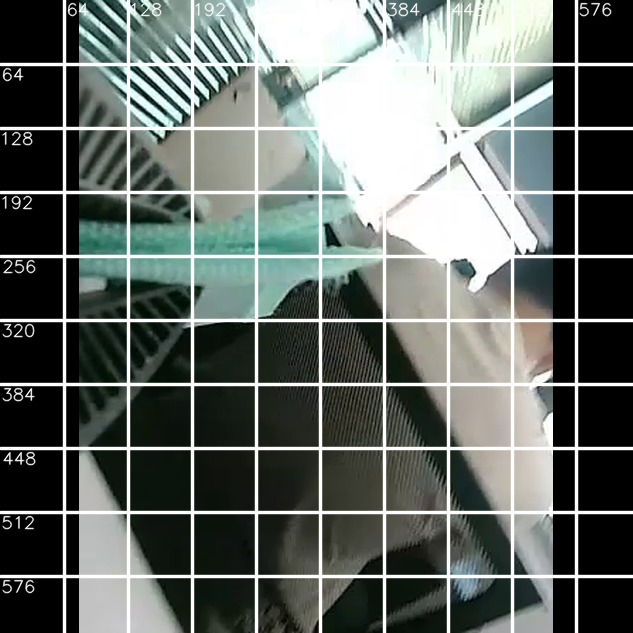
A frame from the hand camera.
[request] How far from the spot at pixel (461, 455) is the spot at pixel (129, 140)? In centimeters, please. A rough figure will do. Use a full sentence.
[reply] The vector from the spot at pixel (129, 140) to the spot at pixel (461, 455) has a length of 56 cm.
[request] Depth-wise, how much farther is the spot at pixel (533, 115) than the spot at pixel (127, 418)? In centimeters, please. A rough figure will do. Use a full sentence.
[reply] How much farther the spot at pixel (533, 115) is than the spot at pixel (127, 418) from the camera: 121 cm.
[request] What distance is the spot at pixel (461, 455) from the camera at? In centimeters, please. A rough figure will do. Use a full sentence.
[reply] The spot at pixel (461, 455) lies at roughly 61 cm from the camera.
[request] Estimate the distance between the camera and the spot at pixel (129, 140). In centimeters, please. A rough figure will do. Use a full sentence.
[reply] The estimated depth of the spot at pixel (129, 140) from the camera is 10 cm.
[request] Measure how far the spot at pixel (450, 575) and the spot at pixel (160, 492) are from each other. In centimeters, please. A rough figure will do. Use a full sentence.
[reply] distance from the spot at pixel (450, 575) to the spot at pixel (160, 492) is roughly 34 cm
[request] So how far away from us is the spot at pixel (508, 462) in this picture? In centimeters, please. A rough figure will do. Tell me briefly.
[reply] The spot at pixel (508, 462) sits 78 cm from the camera.
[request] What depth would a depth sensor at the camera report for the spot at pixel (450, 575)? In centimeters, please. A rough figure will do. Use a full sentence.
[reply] From the look of it, the spot at pixel (450, 575) is 65 cm from the camera.
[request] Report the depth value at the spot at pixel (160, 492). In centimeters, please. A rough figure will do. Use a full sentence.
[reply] The camera is separated from the spot at pixel (160, 492) by 76 cm.
